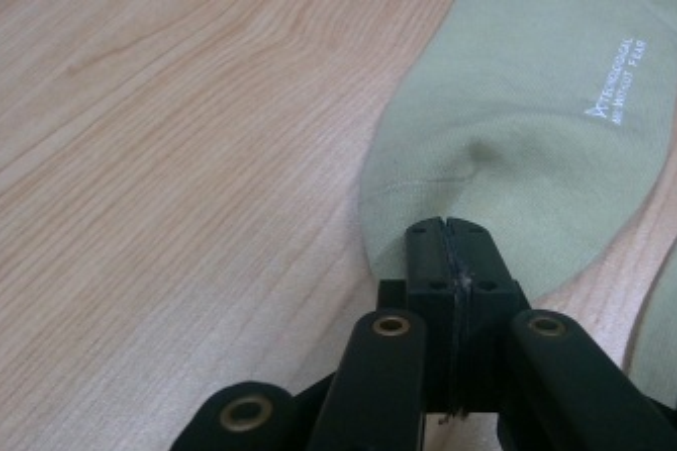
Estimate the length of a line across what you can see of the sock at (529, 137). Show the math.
True size ≈ 8.2 cm
Opposite edges: (383, 119), (666, 154)
Apparent size = √((666 - 383)² + (154 - 119)²) = 285 px
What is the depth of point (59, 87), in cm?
13.7
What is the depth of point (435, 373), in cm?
7.7
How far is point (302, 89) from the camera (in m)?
0.14
